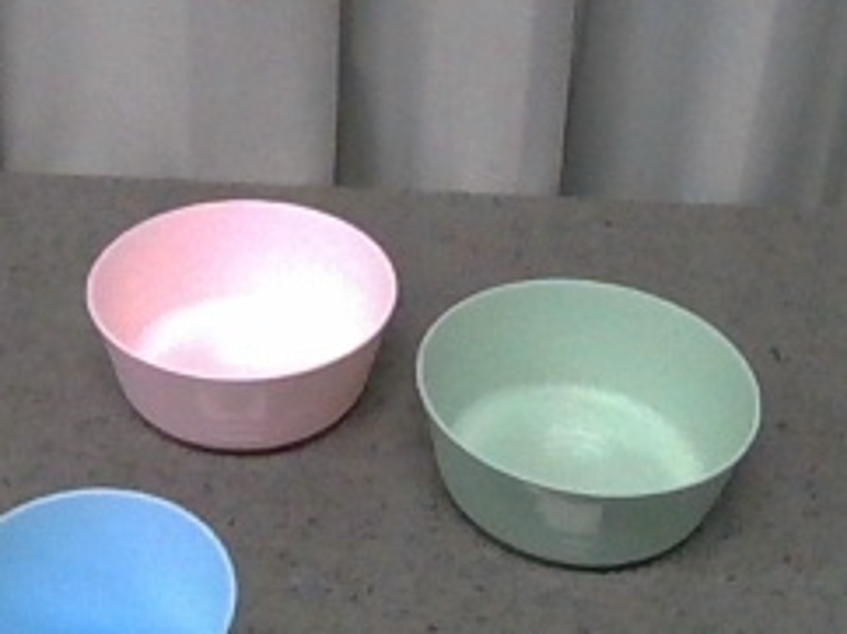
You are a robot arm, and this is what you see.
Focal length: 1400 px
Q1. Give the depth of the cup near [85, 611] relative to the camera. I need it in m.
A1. 0.405m.

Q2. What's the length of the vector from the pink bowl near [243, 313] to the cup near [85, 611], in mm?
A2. 210mm.

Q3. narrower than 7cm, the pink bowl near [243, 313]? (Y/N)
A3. N.

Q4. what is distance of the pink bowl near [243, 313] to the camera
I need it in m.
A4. 0.599m.

